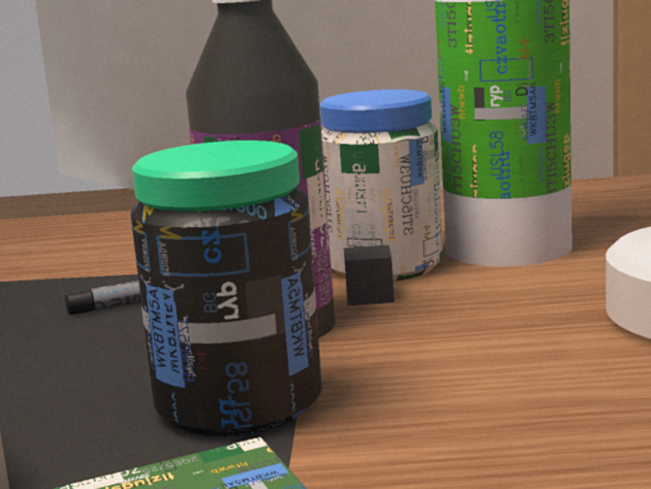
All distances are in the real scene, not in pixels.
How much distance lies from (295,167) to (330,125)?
0.18 metres

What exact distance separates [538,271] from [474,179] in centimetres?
6.3

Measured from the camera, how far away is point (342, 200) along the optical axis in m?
0.61

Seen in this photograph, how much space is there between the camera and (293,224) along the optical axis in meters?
0.43

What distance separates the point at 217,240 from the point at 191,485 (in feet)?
0.38

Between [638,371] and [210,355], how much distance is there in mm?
187

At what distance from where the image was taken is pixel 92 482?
0.32m

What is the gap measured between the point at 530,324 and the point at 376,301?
8.7 cm

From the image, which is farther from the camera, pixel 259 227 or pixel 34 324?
pixel 34 324

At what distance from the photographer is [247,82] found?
49.8cm

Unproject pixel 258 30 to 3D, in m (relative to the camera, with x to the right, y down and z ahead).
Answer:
(-0.031, -0.098, 0.505)

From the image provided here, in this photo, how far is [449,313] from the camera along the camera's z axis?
1.841ft

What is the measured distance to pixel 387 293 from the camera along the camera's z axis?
58.3 centimetres

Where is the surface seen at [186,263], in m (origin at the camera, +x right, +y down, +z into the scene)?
(-0.052, 0.007, 0.415)

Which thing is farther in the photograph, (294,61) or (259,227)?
(294,61)

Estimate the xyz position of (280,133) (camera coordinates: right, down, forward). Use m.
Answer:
(-0.021, -0.051, 0.504)

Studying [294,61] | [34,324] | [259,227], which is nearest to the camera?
[259,227]

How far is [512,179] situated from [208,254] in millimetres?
257

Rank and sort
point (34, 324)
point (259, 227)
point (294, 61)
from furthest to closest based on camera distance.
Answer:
point (34, 324) > point (294, 61) > point (259, 227)

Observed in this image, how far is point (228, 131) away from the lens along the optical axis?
503 mm

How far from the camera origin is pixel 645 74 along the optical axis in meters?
2.57

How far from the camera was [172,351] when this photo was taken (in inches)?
16.91
